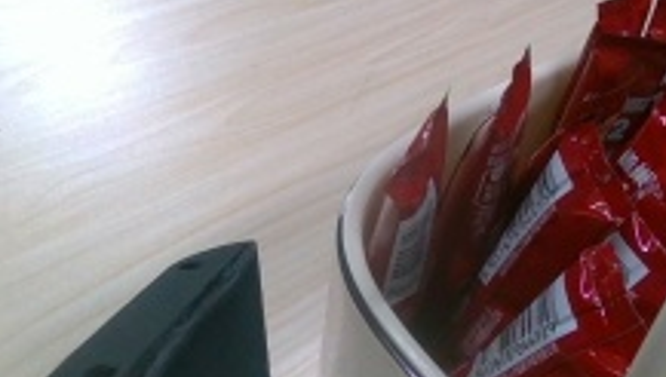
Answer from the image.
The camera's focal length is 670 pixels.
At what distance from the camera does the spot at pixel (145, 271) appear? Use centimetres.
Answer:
Roughly 28 centimetres.
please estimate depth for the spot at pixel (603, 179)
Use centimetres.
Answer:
12 centimetres from the camera.
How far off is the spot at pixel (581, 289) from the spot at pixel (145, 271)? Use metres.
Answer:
Estimated: 0.21 metres.
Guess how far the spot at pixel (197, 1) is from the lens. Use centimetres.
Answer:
It's roughly 41 centimetres from the lens.
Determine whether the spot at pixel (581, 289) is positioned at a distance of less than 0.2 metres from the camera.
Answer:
Yes.
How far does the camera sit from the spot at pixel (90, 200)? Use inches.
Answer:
Roughly 12 inches.
